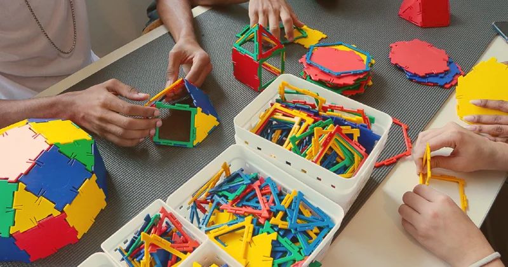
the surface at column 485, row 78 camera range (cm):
97.7
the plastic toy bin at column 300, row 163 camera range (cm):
75.1
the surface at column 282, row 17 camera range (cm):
110.2
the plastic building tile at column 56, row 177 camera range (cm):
76.2
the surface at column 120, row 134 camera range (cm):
89.1
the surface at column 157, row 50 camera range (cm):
111.2
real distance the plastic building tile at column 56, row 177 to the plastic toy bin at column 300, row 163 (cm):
36.7
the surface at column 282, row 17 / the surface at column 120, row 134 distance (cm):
44.4
